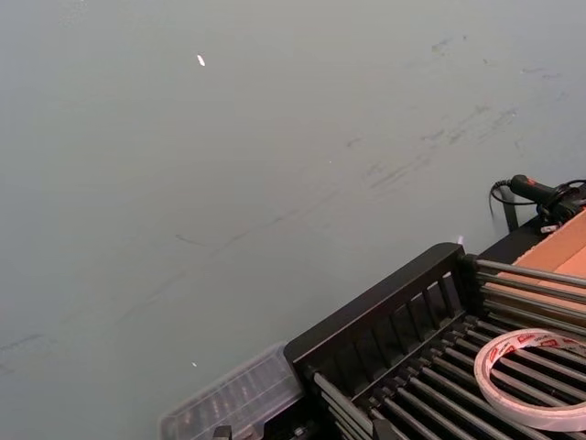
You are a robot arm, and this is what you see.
What's the camera's distance to point (555, 157)? In cm, please.

approx. 64.9 cm

What's the camera's distance to point (456, 205)? In cm, please.

approx. 57.1 cm

What's the camera's distance to point (24, 135)? In cm, please.

approx. 33.9 cm

What's the camera's distance to point (443, 301)? In cm, please.

approx. 41.4 cm

What's the camera's distance to point (470, 34)? In cm, please.

approx. 47.9 cm

What's the camera's distance to point (106, 352)? In cm, please.

approx. 44.4 cm

So how far away from us is point (400, 82) in this picture? In cm, please.

approx. 46.1 cm

